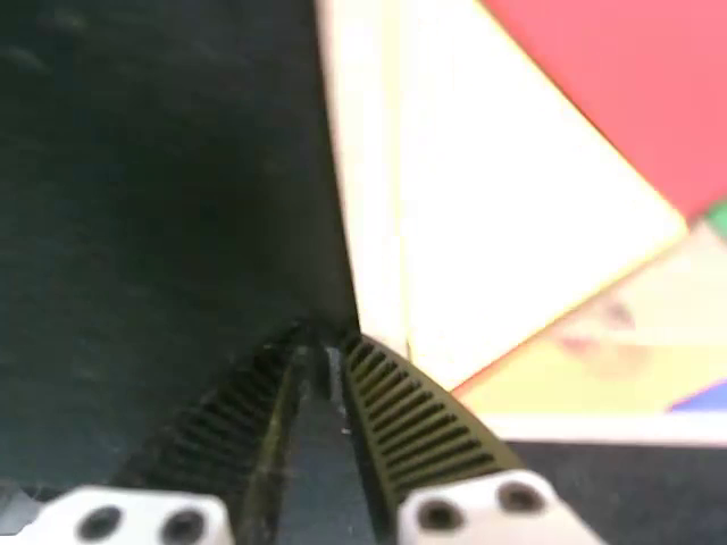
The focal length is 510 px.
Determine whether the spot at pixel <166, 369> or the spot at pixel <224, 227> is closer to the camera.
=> The spot at pixel <224, 227>, it seems.
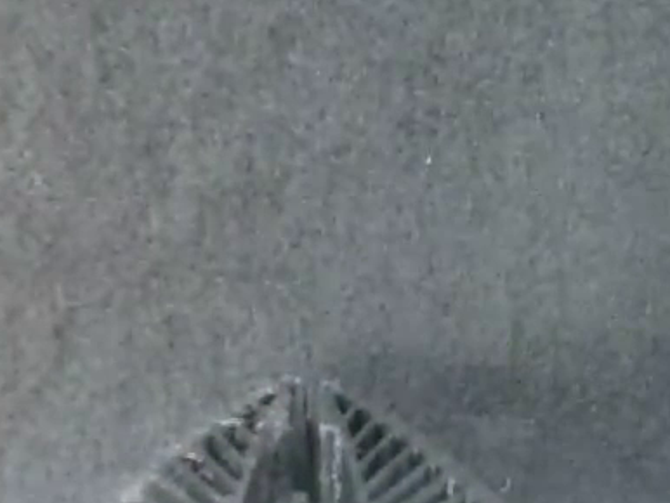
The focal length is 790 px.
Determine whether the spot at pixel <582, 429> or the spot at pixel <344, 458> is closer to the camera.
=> The spot at pixel <344, 458>, it seems.
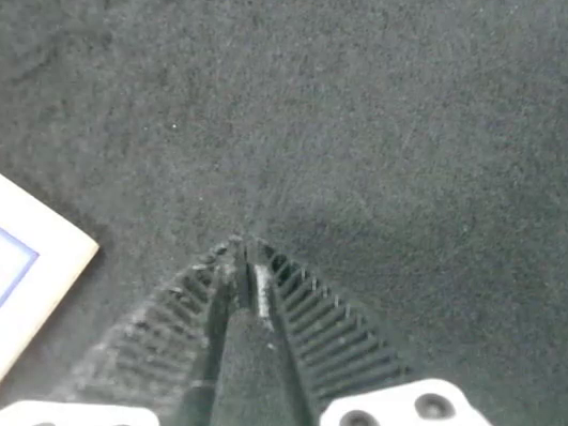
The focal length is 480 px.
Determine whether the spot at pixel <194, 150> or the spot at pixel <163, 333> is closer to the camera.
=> The spot at pixel <163, 333>, it seems.
